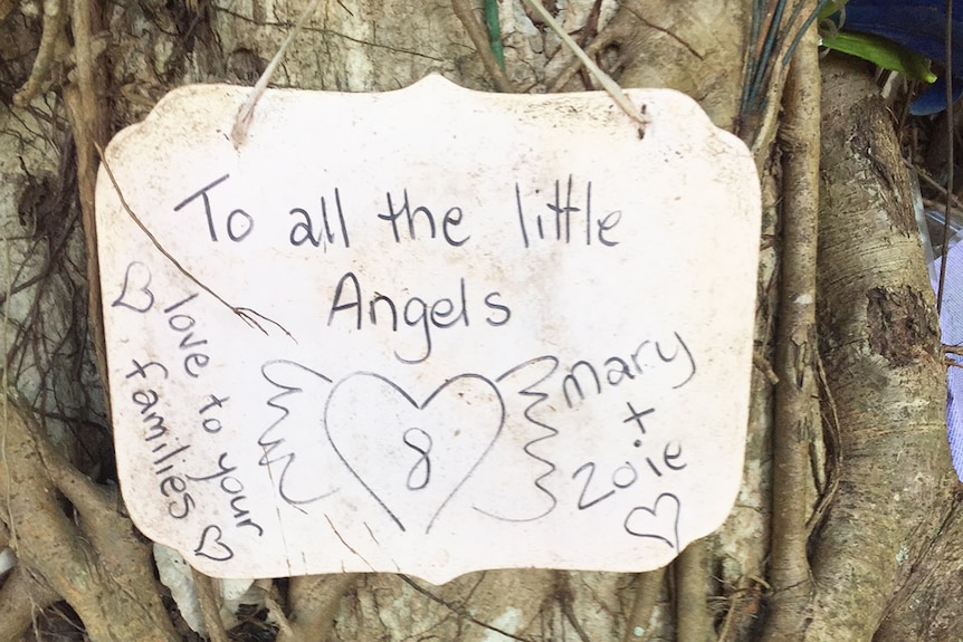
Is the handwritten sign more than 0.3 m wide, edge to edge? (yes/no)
no
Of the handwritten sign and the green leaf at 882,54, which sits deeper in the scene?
green leaf
